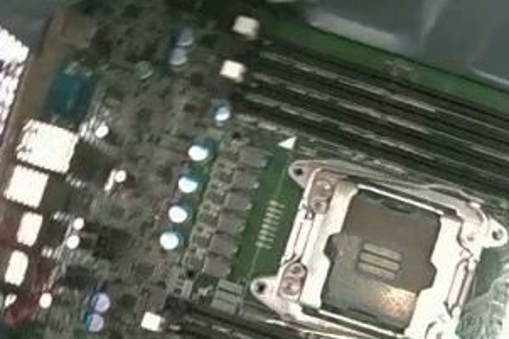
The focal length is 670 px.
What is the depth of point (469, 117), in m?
0.300
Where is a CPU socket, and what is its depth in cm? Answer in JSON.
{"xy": [380, 255], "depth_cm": 29.9}
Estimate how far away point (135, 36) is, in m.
0.304
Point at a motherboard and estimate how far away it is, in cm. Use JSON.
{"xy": [324, 262], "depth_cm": 29.6}
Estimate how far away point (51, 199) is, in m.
0.287
